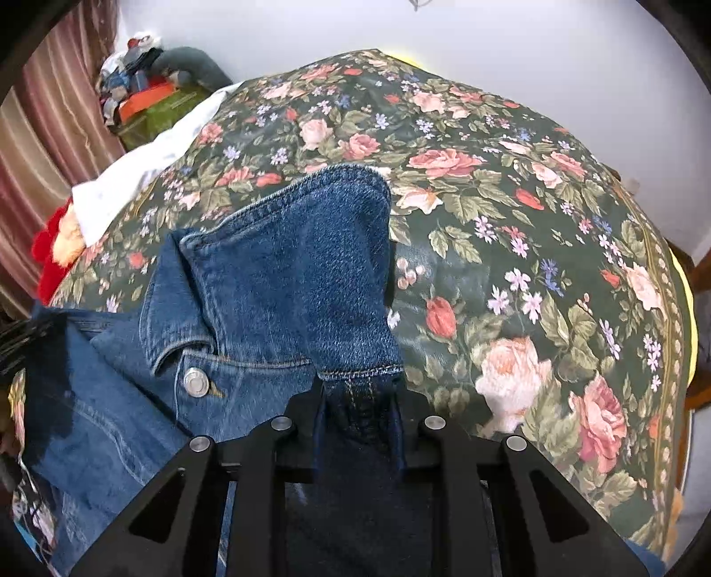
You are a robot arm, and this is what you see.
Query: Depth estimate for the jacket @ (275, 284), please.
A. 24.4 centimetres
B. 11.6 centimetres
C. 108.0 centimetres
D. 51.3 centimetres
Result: B
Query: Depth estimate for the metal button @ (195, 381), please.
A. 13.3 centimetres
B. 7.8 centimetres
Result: A
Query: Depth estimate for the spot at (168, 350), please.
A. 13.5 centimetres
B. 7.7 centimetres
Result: A
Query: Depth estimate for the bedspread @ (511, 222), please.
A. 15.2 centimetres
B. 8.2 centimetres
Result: A
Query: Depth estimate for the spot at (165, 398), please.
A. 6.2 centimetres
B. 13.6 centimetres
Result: B
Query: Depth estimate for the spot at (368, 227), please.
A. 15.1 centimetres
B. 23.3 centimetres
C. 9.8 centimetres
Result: C
